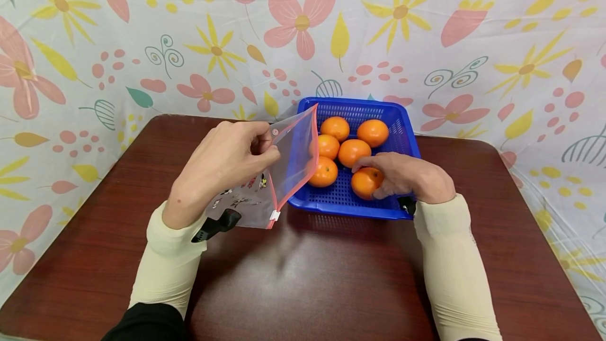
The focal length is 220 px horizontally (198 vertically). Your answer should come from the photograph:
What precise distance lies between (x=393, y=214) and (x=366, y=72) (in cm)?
35.4

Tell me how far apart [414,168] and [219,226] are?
30.2cm

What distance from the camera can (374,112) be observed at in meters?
0.592

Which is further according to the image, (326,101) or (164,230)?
(326,101)

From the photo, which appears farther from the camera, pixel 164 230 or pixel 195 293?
pixel 195 293

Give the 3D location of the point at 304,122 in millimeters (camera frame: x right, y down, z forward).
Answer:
(19, -100, 416)

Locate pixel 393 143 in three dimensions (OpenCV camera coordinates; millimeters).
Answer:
(243, -73, 550)

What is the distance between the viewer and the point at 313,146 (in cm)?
37.8

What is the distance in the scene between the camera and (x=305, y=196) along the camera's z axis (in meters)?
0.516

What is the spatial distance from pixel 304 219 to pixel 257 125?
0.279 metres

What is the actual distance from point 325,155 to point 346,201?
0.128m

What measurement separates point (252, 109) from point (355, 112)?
284 millimetres

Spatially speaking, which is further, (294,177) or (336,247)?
(336,247)

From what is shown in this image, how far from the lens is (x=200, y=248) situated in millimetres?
308

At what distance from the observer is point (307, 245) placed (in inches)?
17.92

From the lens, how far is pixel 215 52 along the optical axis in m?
0.486

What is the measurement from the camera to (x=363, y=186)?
457mm

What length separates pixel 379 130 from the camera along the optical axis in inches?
22.04

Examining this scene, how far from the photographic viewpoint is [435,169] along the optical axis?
333mm

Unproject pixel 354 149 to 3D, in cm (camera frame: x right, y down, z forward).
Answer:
(14.1, -5.6, 52.6)

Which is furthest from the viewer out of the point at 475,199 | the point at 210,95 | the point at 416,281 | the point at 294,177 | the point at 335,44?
the point at 210,95

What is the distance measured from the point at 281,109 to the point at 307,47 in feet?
0.636

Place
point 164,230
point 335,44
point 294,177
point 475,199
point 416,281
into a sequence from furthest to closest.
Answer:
point 475,199 → point 335,44 → point 416,281 → point 294,177 → point 164,230
